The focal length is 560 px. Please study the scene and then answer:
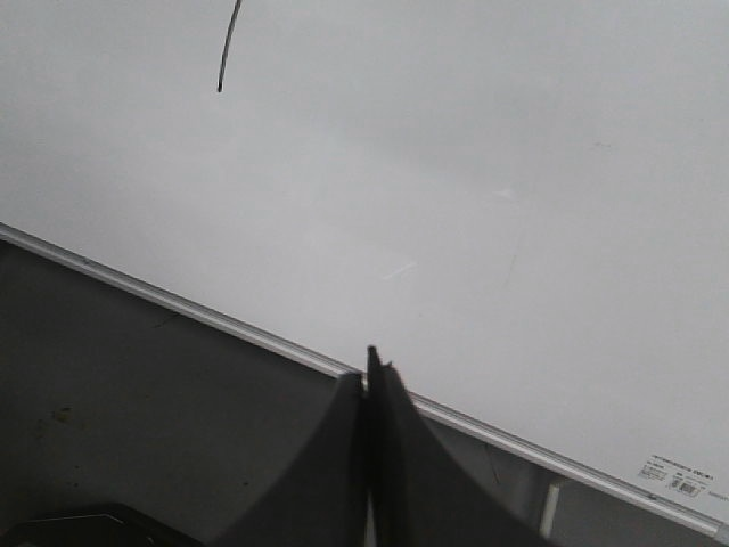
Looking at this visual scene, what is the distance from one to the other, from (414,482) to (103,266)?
51.7 cm

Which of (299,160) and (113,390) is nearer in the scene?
(299,160)

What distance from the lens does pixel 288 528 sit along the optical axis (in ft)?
0.210

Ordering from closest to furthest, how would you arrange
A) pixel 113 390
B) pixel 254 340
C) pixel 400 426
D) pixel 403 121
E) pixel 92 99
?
1. pixel 400 426
2. pixel 403 121
3. pixel 92 99
4. pixel 254 340
5. pixel 113 390

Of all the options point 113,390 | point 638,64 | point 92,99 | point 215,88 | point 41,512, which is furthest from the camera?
point 113,390

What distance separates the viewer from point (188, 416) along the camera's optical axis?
1.151 m

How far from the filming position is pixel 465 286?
1.380ft

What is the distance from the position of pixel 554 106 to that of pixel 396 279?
169 millimetres

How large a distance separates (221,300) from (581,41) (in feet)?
1.141

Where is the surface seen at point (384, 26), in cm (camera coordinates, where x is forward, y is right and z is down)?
(35.2, 1.5, -14.6)

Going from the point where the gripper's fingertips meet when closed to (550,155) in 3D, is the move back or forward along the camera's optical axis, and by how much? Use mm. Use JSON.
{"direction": "forward", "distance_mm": 239}

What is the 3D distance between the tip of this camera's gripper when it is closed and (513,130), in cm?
28.1

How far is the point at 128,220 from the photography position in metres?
0.490

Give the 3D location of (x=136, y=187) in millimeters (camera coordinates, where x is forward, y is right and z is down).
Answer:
(472, -188, -61)

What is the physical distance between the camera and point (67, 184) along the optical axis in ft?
1.610

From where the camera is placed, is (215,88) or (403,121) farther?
(215,88)

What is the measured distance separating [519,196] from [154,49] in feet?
0.923

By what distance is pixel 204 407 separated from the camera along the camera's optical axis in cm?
116.0

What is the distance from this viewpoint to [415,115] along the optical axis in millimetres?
372

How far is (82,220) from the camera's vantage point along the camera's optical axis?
1.660 ft

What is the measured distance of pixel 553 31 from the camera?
323 millimetres

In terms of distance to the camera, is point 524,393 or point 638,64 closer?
point 638,64

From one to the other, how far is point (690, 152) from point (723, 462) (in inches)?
9.60

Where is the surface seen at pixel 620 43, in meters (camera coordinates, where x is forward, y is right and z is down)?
(0.316, 0.144, -0.121)

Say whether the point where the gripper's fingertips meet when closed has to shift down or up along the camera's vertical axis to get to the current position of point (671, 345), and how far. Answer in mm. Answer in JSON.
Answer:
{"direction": "down", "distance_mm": 27}

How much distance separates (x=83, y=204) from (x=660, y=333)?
472 millimetres

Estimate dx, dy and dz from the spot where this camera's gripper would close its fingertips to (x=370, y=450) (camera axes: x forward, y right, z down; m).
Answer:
(-0.026, -0.001, -0.001)
